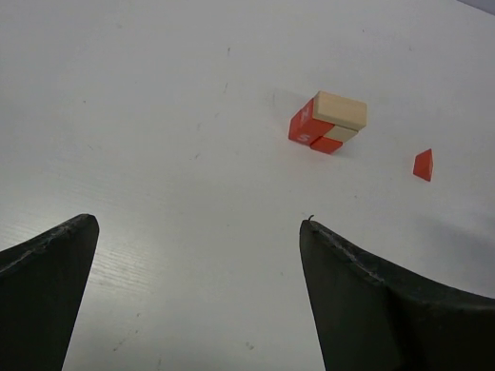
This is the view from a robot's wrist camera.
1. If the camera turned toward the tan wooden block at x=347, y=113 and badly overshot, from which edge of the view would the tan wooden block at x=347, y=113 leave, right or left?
left
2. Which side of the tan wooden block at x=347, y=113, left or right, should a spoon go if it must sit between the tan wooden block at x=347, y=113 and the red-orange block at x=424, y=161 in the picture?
right
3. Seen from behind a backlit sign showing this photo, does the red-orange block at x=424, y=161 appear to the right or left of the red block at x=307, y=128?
left
